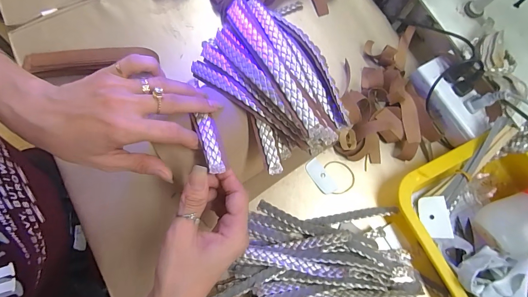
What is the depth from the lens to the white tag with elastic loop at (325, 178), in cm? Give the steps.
Edge pixels: (307, 174), (354, 174)
Actual size parallel to the image plane ≈ 6.3 cm
Size in pixels = 354 - 307 = 47 px
Focal length ≈ 280 px
Distance from the camera = focal length · actual size / size in pixels = 280 · 6.3 / 47 = 37.5 cm
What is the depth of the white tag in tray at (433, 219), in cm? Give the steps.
Edge pixels: (436, 195), (436, 238)
Actual size parallel to the image plane ≈ 5.6 cm
Size in pixels = 238 - 195 = 43 px
Distance from the camera = focal length · actual size / size in pixels = 280 · 5.6 / 43 = 36.5 cm
